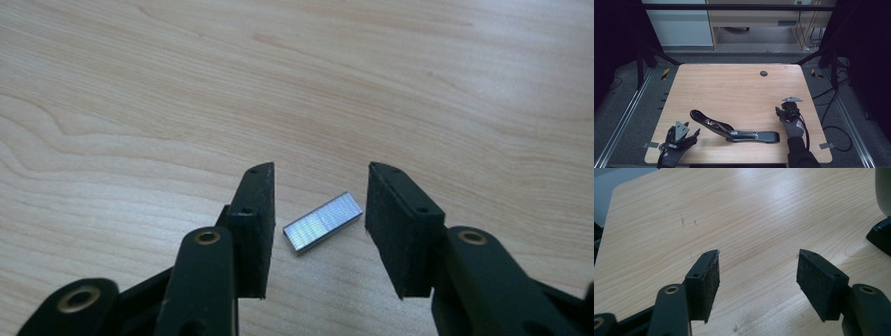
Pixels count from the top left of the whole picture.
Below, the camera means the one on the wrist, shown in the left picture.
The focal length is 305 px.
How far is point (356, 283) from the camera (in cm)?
13.1
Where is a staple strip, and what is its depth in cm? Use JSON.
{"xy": [322, 221], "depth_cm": 13.4}
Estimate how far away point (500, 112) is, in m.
0.174
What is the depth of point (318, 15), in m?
0.213
